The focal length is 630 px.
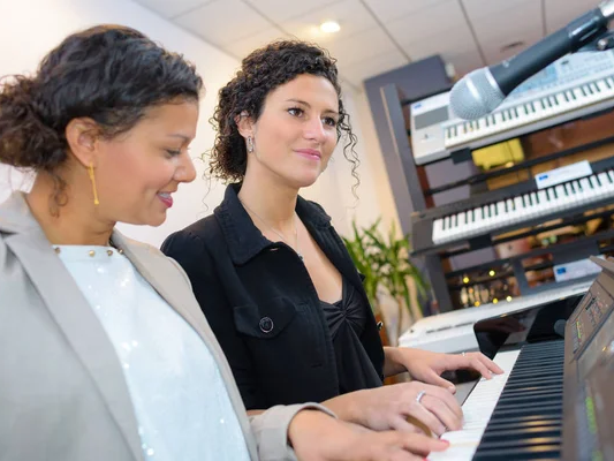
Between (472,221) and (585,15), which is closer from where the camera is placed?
(585,15)

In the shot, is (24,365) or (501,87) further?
(501,87)

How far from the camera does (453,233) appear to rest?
2448 millimetres

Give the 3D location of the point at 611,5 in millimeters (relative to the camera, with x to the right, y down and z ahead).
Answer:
(402, -298, 831)

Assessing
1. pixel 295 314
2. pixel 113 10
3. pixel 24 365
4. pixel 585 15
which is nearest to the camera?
pixel 24 365

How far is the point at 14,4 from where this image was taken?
2714 millimetres

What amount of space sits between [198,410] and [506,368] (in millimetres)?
532

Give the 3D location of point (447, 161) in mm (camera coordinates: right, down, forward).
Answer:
(1390, -678, 6203)

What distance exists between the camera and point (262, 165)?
58.0 inches

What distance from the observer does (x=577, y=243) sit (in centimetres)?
254

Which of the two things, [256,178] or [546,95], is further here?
[546,95]

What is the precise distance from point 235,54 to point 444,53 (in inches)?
88.9

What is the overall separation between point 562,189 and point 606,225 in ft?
7.85

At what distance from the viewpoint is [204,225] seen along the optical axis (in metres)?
1.37

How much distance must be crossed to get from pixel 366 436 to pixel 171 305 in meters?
0.39

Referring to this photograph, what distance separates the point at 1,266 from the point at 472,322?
1.58 m

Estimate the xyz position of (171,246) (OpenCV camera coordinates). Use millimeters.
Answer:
(-284, 32, 1305)

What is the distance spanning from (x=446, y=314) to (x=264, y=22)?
2788mm

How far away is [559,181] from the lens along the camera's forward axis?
98.2 inches

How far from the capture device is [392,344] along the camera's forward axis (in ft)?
19.5

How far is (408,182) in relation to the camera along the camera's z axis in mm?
2777

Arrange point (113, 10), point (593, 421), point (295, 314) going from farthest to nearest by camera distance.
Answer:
1. point (113, 10)
2. point (295, 314)
3. point (593, 421)

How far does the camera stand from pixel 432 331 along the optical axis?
2.06m
